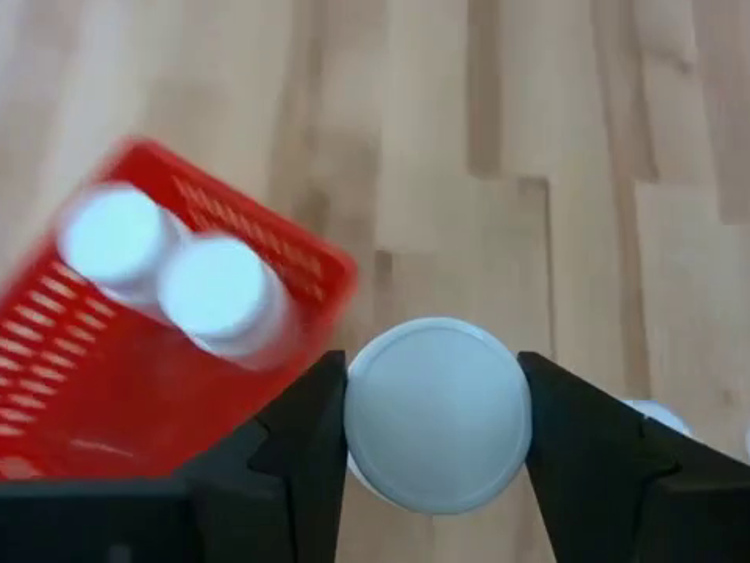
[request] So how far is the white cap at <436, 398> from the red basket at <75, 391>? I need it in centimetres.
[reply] 21.2cm.
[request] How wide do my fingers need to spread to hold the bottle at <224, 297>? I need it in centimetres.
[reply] 3.6cm.
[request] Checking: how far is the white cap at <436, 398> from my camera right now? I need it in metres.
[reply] 0.093m.
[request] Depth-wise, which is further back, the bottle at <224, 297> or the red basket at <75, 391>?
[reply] The red basket.
